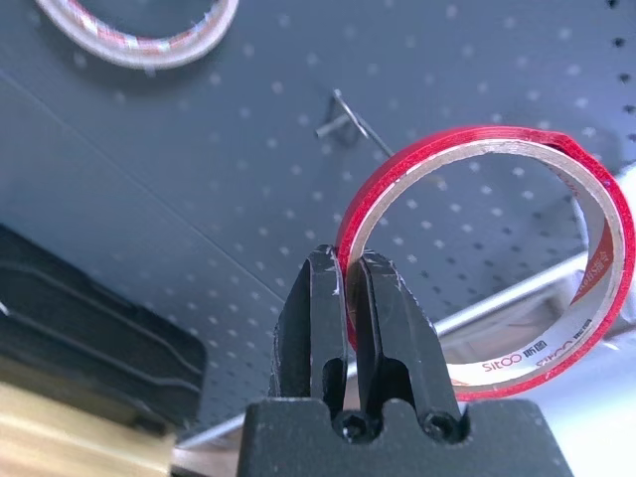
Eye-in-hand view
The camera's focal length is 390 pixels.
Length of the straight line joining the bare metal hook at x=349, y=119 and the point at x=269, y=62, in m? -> 0.060 meters.
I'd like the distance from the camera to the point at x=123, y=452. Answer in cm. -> 28.4 centimeters.
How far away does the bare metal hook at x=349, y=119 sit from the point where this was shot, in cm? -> 24.9 centimeters.
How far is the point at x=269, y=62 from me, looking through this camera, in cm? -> 22.3 centimeters.
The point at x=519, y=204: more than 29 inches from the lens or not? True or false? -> False.
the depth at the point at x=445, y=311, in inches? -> 14.8 inches.
